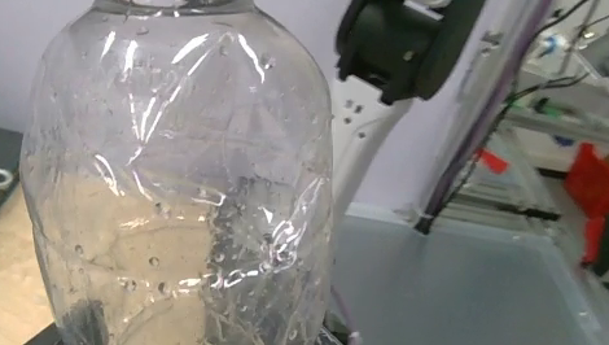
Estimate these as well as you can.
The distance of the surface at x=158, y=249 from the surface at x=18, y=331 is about 60 cm.
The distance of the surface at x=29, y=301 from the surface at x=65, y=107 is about 63 cm.
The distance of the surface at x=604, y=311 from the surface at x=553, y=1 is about 48 cm.
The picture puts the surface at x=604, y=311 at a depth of 91 cm.
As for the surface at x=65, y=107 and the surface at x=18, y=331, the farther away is the surface at x=18, y=331.
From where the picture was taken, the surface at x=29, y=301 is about 61 cm away.
